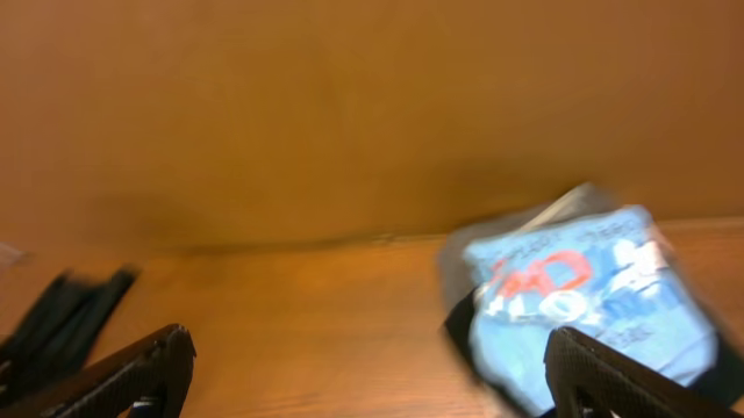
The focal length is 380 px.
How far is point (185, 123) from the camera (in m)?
0.488
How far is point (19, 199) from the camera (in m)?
0.655
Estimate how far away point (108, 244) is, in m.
0.778
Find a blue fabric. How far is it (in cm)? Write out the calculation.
Position in the image: (579, 274)
Endpoints: (470, 337), (683, 290)
Apparent size = sqrt((683 - 470)^2 + (337 - 290)^2) = 218 px
True size ≈ 23.6 cm
Depth = focal length * true size / apparent size = 380 * 23.6 / 218 = 41.1 cm
